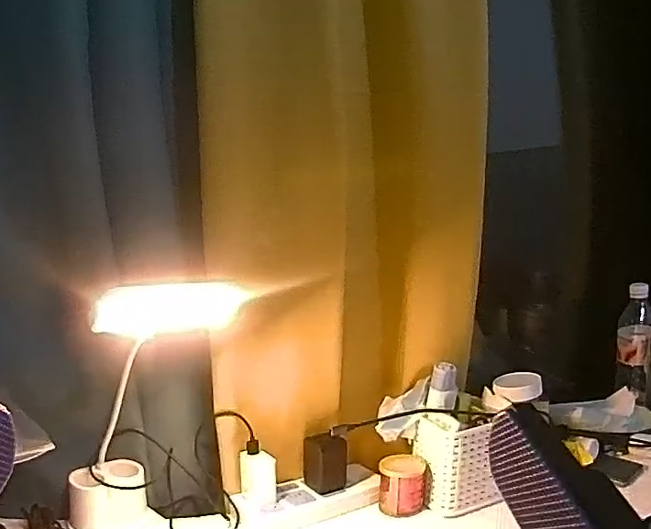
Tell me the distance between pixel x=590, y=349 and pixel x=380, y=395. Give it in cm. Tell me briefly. ~60.6 cm
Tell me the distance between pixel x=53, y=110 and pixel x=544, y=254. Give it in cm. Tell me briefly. ~100.4 cm
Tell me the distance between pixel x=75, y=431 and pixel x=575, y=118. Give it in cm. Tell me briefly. ~118.4 cm
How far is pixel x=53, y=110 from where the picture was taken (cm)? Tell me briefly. I'd say 45.9 cm.
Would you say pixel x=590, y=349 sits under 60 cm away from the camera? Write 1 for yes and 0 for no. 0
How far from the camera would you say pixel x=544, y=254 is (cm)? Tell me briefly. Close to 114.9 cm.
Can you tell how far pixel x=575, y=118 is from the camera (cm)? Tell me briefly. 118.9 cm from the camera.
